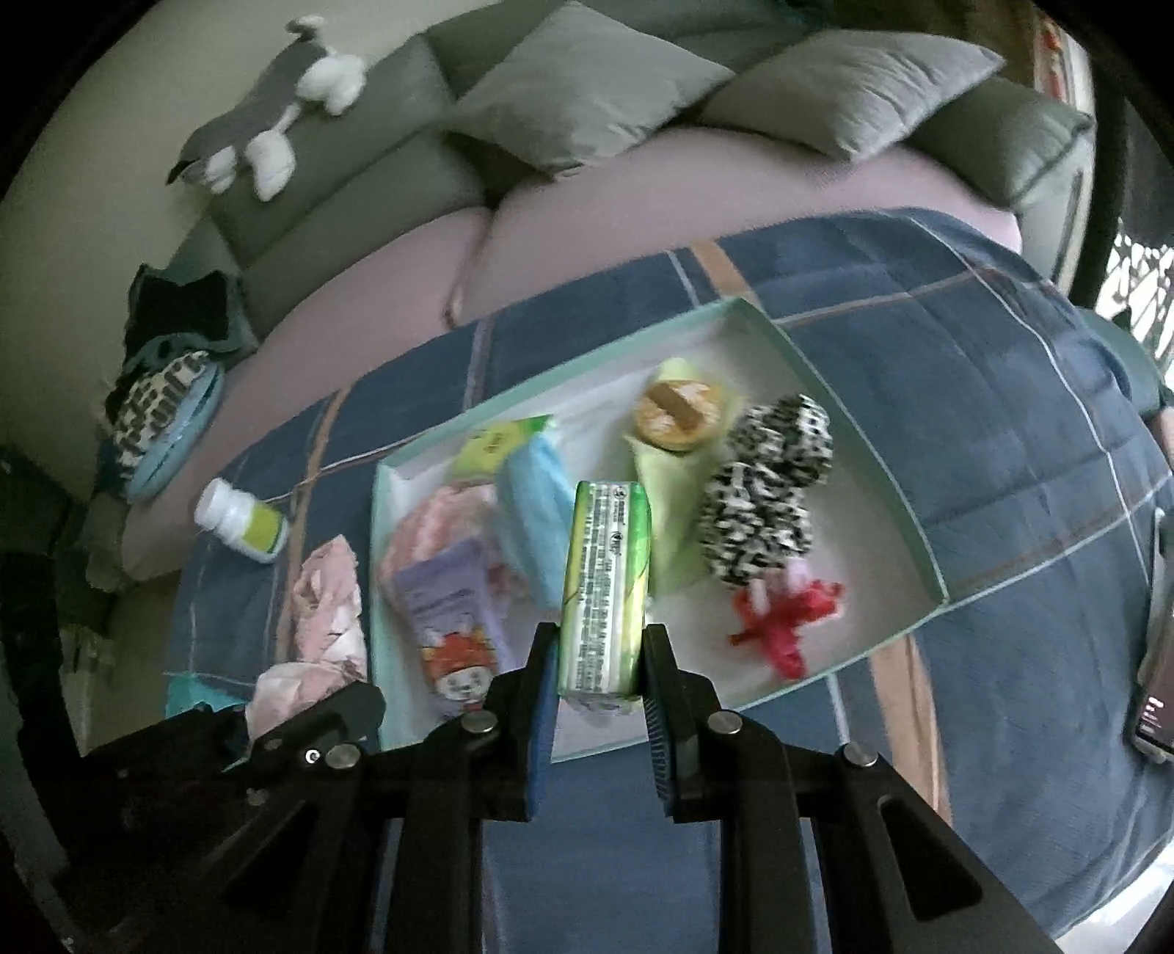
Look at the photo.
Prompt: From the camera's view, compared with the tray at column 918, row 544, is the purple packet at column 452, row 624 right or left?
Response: Left

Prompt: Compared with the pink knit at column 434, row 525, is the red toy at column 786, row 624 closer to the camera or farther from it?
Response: Closer

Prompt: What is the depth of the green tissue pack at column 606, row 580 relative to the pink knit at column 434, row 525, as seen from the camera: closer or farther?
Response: Closer

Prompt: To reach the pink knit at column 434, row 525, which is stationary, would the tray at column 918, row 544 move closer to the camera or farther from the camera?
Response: Farther

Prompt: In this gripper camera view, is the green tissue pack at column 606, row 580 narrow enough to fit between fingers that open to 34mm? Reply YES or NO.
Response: YES

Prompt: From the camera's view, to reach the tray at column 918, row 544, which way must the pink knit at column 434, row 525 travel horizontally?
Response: Right

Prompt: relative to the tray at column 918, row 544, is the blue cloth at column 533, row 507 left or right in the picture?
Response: Left

